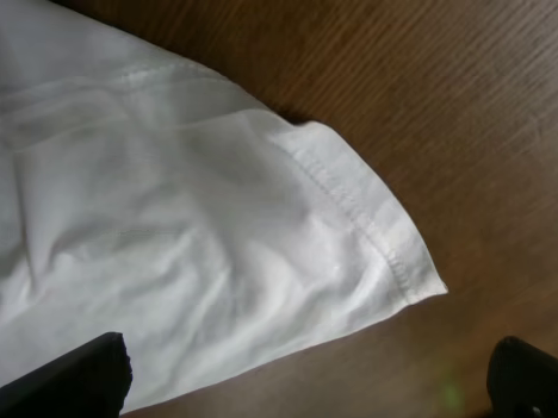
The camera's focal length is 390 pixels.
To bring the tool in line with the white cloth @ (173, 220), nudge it left.
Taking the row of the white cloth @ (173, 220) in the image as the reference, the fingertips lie below it.
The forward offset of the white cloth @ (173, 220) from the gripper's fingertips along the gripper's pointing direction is 8 cm.
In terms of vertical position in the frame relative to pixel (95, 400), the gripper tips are further up.
